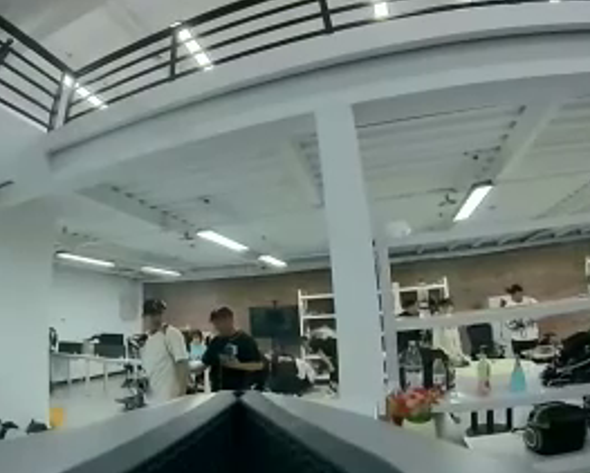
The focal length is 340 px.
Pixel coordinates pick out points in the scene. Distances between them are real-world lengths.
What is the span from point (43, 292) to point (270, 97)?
346.1cm

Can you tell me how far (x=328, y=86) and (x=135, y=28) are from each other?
14.953ft

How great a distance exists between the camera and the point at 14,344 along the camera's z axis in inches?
109.99

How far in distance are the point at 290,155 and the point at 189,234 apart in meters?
2.035

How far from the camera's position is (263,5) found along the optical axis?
7.904ft

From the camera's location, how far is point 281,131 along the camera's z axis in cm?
196.2

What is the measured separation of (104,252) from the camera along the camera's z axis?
4.613 metres

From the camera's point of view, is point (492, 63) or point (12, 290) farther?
point (12, 290)

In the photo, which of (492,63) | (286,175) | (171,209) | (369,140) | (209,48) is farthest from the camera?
(171,209)

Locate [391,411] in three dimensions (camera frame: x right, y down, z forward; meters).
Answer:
(0.348, 0.605, 1.105)

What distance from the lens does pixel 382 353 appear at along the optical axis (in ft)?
4.969

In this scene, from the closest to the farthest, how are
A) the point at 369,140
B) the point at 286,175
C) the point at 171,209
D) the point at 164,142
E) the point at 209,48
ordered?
the point at 164,142
the point at 209,48
the point at 369,140
the point at 286,175
the point at 171,209

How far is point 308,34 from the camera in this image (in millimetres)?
2174

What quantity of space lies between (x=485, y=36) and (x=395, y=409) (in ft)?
6.190

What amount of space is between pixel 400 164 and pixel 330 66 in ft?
5.163

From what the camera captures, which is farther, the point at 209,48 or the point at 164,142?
the point at 209,48

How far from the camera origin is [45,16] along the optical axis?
3.012 m

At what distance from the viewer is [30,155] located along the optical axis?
218.5cm

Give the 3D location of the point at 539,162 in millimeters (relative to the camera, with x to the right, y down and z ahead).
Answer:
(2596, -766, 3234)

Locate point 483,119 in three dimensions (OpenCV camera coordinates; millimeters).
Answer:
(1460, -881, 2420)

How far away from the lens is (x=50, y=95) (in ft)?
8.212

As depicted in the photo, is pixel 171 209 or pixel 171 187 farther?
pixel 171 209

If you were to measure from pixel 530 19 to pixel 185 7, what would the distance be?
15.861 ft
